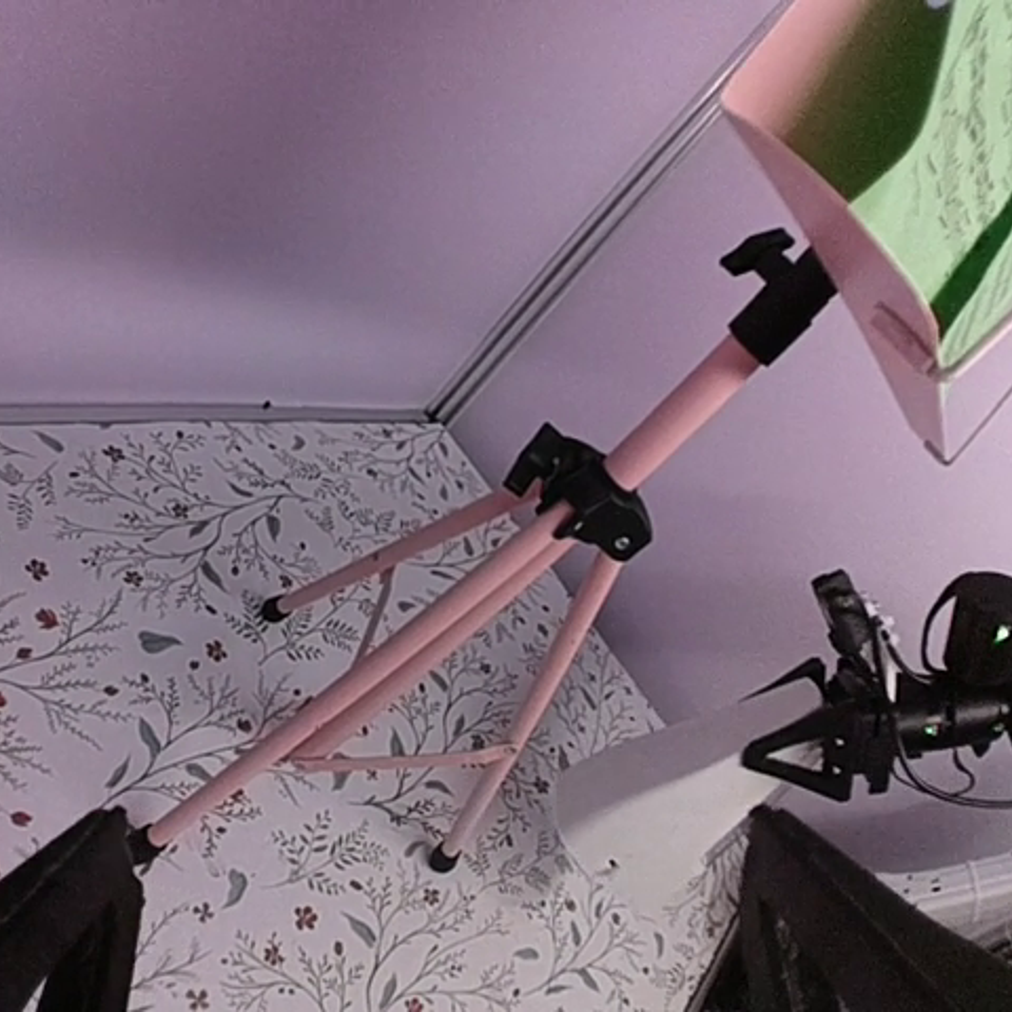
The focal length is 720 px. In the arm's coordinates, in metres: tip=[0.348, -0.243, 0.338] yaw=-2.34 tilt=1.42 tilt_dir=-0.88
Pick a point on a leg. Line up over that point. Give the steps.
Leg: pixel (604, 570)
Going straight down, the gripper lands: below the picture
Offset right in the picture ≈ 0.134 m
Offset up in the picture ≈ 0.199 m
Picture right, in the arm's axes = (cos(yaw), sin(yaw)) = (cos(-2.34), sin(-2.34)) = (-0.696, -0.718)
Picture up, in the arm's axes = (-sin(yaw), cos(yaw)) = (0.718, -0.696)
Move = offset right × picture right + offset up × picture up = 0.134 × (-0.696, -0.718) + 0.199 × (0.718, -0.696) = (0.050, -0.235) m
Goal = tip + move = (0.348, -0.243) + (0.050, -0.235) = (0.398, -0.478) m
Length of the move = √(0.050² + (-0.235)²) = 0.240 m
Lined up already (within 0.02 m)? 0.240 ≥ 0.02, so no
